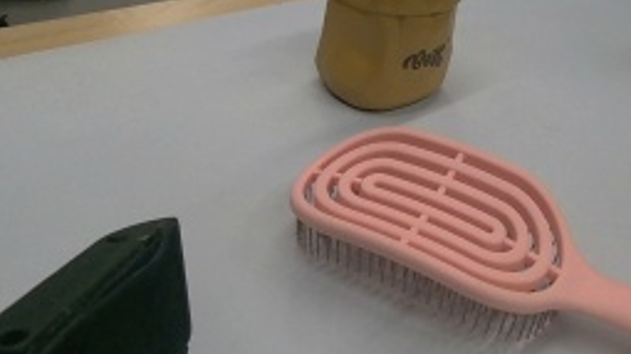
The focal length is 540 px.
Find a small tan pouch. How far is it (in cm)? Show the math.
Location: (389, 25)
Endpoints: (328, 1), (454, 24)
Apparent size = √((454 − 328)² + (24 − 1)²) = 128 px
Physical size ≈ 7.5 cm
Distance from the camera = focal length × physical size ÷ apparent size = 540 × 7.5 ÷ 128 = 31.6 cm
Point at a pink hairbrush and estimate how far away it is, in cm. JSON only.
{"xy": [439, 231], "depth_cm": 20.2}
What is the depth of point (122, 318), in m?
0.070
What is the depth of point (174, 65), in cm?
34.4
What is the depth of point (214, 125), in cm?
29.9
